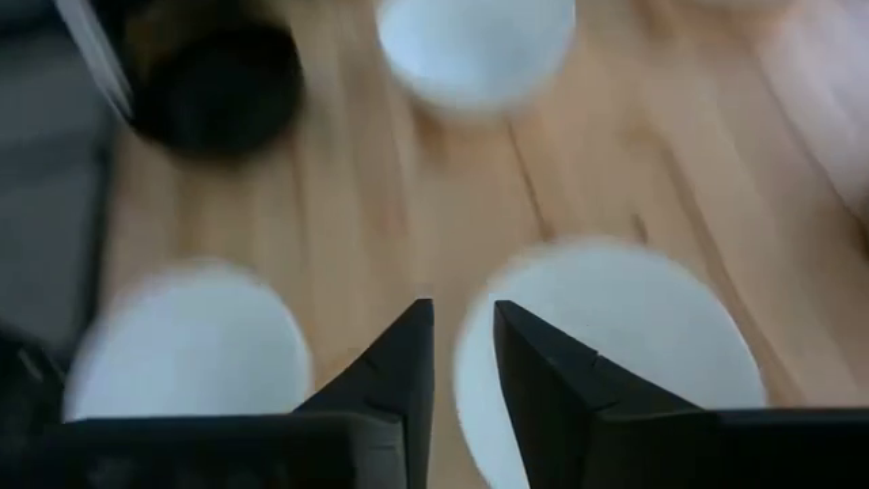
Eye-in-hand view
- Mirror this picture across its vertical midline: is the black bowl at (219, 94) now right or left of centre?
- right
- After a vertical flip (top swapped with bottom), which half of the image would the part of the white bowl at (604, 290) be in, right or left?
- right
